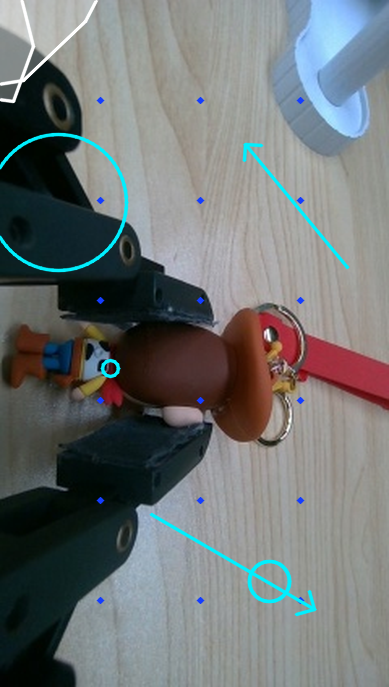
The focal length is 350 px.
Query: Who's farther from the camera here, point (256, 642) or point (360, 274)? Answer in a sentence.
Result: Comparing point (256, 642) with point (360, 274), the object at greater depth is point (360, 274).
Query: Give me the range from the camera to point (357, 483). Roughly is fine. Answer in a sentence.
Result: Point (357, 483) lies at roughly 163 millimeters from the camera.
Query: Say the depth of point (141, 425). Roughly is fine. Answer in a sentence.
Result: The distance from the camera to point (141, 425) is 90 millimeters.
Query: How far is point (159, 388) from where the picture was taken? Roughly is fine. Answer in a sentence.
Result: Point (159, 388) has a depth from the camera of 85 millimeters.
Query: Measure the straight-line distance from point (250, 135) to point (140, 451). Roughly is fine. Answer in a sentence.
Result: The direct distance between point (250, 135) and point (140, 451) works out to 151 millimeters.
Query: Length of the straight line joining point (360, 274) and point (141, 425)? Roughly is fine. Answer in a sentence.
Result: The direct distance between point (360, 274) and point (141, 425) works out to 155 millimeters.
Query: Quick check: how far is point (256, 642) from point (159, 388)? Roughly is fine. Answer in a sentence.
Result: The straight-line distance between point (256, 642) and point (159, 388) is 106 millimeters.
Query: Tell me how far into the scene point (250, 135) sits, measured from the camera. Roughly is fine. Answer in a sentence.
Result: The camera's distance to point (250, 135) comes out to 162 millimeters.
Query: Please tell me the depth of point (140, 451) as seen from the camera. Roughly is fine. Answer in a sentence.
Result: The z-distance from the camera to point (140, 451) is 77 millimeters.
